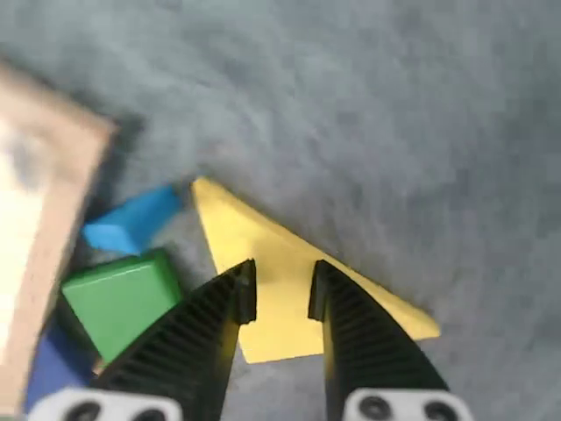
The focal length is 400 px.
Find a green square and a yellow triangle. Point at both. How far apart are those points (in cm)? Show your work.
Green square: pixel (124, 298), depth ~ 13.0 cm
Yellow triangle: pixel (289, 289), depth ~ 13.7 cm
Gap across the image ~ 5.4 cm
Depth gap = 13.7 - 13.0 = 0.7 cm
Total distance = sqrt(gap across the image**2 + depth gap**2) = sqrt(5.4**2 + 0.7**2) = 5.4 cm
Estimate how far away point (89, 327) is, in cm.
13.5
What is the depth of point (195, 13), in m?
0.10
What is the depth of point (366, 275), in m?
0.14
